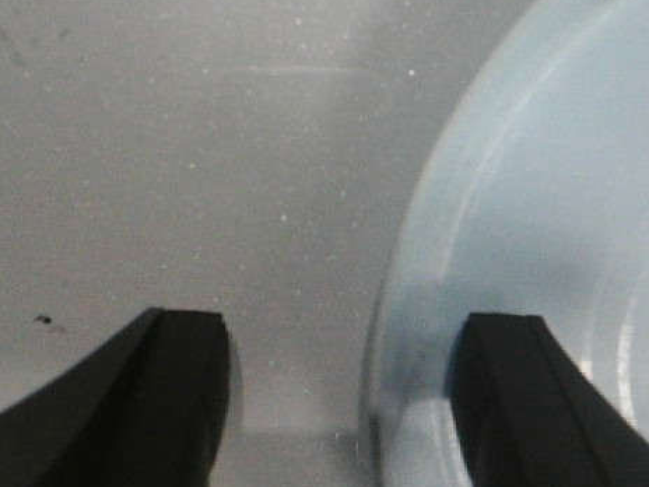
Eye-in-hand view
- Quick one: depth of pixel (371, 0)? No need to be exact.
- About 12 cm
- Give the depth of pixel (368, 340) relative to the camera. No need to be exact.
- About 13 cm
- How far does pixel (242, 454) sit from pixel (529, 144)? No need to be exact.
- About 8 cm
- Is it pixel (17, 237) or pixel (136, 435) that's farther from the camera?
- Pixel (17, 237)
